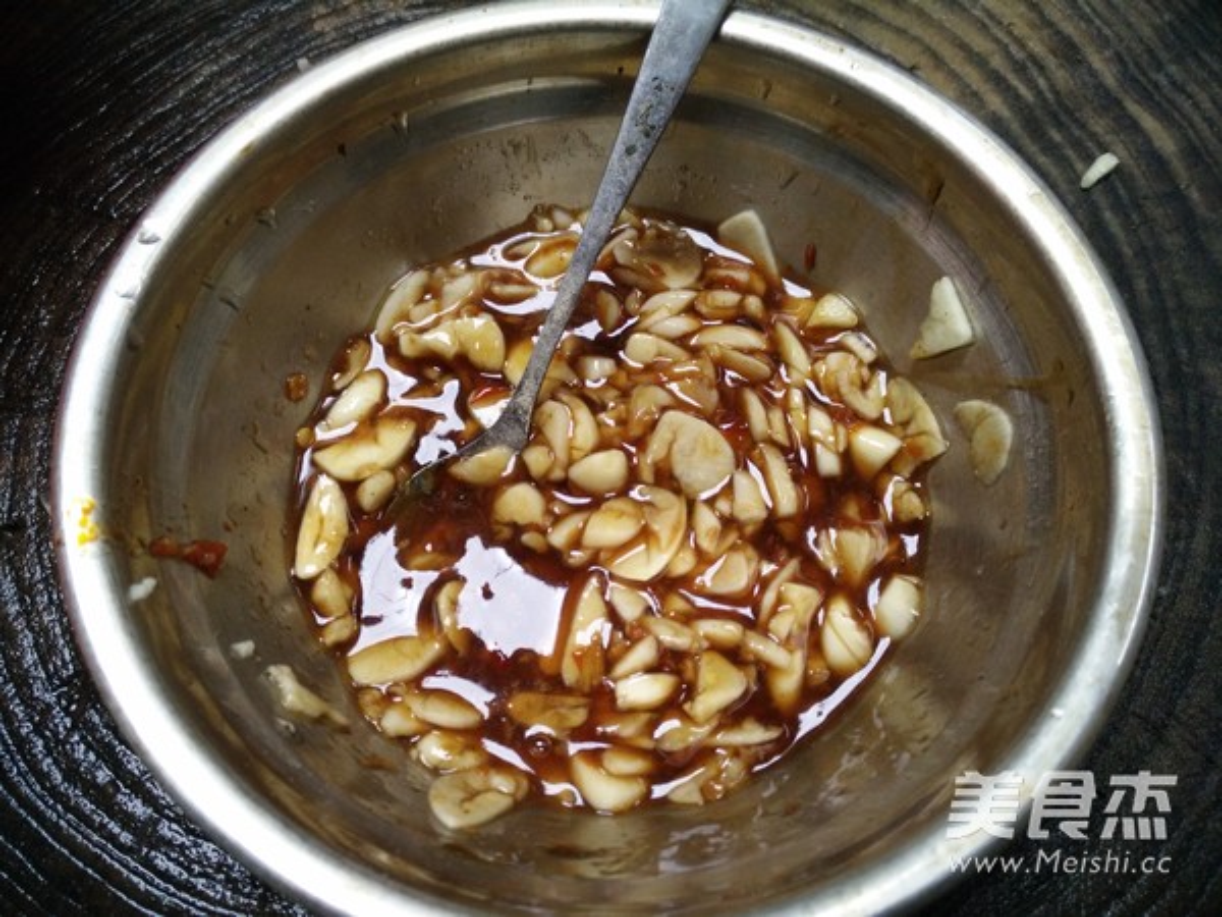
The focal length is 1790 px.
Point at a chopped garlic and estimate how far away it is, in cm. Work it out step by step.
Pixel: (986, 437)
Edges: (976, 400), (994, 481)
Apparent span = √((994 − 976)² + (481 − 400)²) = 83 px
Actual span ≈ 1.5 cm
Depth = focal length × actual span ÷ apparent span = 1790 × 1.5 ÷ 83 = 32.3 cm
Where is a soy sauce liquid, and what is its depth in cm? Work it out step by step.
Pixel: (538, 581)
Edges: (300, 453), (886, 649)
Apparent span = √((886 − 300)² + (649 − 453)²) = 618 px
Actual span ≈ 11.2 cm
Depth = focal length × actual span ÷ apparent span = 1790 × 11.2 ÷ 618 = 32.4 cm
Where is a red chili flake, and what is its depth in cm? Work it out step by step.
Pixel: (192, 553)
Edges: (149, 545), (223, 559)
Apparent span = √((223 − 149)² + (559 − 545)²) = 75 px
Actual span ≈ 1.3 cm
Depth = focal length × actual span ÷ apparent span = 1790 × 1.3 ÷ 75 = 31.0 cm
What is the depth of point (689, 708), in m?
0.31
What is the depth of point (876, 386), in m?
0.34
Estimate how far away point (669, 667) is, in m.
0.31
